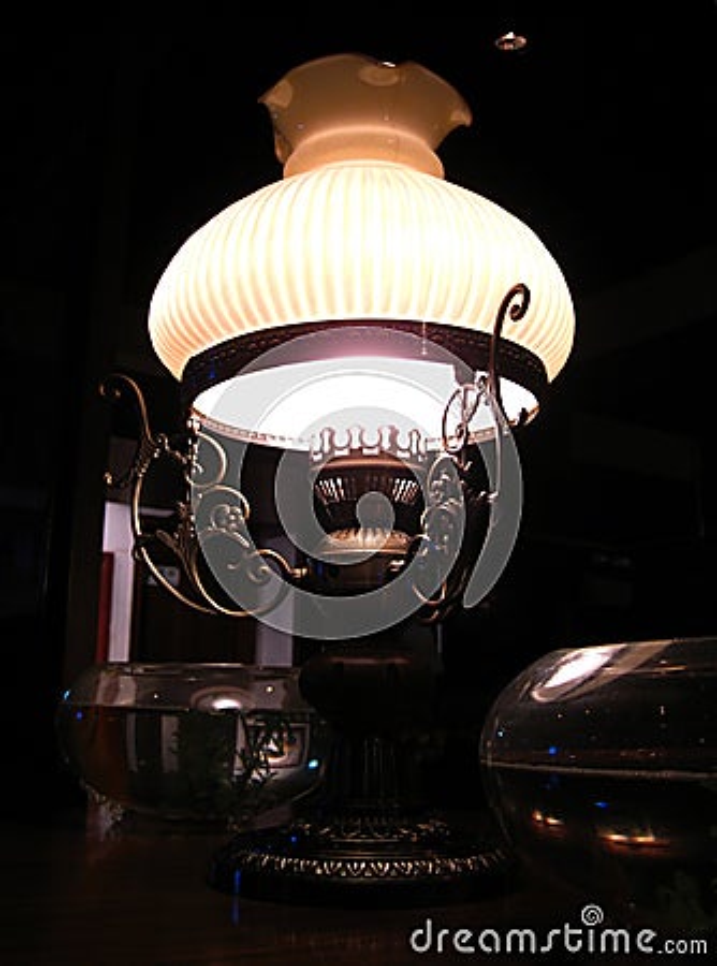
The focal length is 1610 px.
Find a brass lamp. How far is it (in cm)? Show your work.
Position in the image: (359, 441)
Edge pixels: (353, 898), (359, 61)
Size in pixels = sqrt((359 - 353)^2 + (898 - 61)^2) = 837 px
True size ≈ 49.5 cm
Distance = focal length * true size / size in pixels = 1610 * 49.5 / 837 = 95.2 cm
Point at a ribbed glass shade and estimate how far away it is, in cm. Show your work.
Position in the image: (359, 232)
Edge pixels: (179, 250), (527, 228)
Size in pixels = sqrt((527 - 179)^2 + (250 - 228)^2) = 349 px
True size ≈ 20.5 cm
Distance = focal length * true size / size in pixels = 1610 * 20.5 / 349 = 94.6 cm
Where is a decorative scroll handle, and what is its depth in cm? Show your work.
Position in the image: (460, 458)
Edge pixels: (439, 617), (520, 282)
Size in pixels = sqrt((520 - 439)^2 + (617 - 282)^2) = 345 px
True size ≈ 20.3 cm
Distance = focal length * true size / size in pixels = 1610 * 20.3 / 345 = 94.7 cm
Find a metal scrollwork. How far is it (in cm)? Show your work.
Position in the image: (194, 511)
Edge pixels: (114, 374), (252, 615)
Size in pixels = sqrt((252 - 114)^2 + (615 - 374)^2) = 278 px
True size ≈ 18.2 cm
Distance = focal length * true size / size in pixels = 1610 * 18.2 / 278 = 105.4 cm
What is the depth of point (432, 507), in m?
0.960
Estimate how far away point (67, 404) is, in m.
1.419
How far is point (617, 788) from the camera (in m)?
0.694
